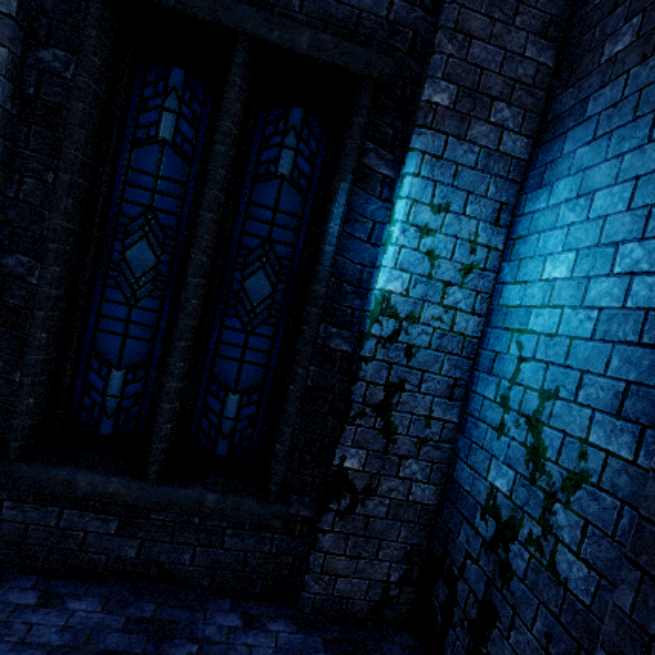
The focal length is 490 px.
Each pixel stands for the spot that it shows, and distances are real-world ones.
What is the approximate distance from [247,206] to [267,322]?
102 cm

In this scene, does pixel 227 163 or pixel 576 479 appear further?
pixel 227 163

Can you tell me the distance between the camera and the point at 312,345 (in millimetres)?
4099

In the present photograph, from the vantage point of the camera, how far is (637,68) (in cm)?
309

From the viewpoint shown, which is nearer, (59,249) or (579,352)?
(579,352)

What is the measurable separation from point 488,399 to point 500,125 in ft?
7.23

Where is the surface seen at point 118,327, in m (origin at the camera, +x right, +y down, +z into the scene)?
(-1.77, 0.02, 4.35)

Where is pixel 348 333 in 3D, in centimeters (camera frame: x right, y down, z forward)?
(20, 7, 422)

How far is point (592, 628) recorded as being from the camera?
2239 mm

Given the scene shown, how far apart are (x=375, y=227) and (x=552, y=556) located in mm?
2791

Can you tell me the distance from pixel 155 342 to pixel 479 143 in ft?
10.4

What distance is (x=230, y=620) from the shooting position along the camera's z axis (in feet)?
12.5

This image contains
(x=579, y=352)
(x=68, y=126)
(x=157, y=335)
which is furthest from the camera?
(x=157, y=335)

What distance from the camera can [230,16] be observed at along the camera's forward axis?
3871mm

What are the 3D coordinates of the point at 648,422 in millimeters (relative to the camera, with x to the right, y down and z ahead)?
(1560, 464, 2255)

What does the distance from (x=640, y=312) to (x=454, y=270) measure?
5.46ft

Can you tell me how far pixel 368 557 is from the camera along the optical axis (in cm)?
405

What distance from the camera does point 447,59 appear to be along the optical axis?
3.91 metres

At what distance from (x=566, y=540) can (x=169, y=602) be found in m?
3.10

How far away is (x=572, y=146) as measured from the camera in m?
3.61

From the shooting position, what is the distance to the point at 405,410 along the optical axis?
4.01 m

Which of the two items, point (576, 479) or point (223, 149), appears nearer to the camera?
point (576, 479)

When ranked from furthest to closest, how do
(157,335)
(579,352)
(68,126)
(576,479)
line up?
(157,335), (68,126), (579,352), (576,479)
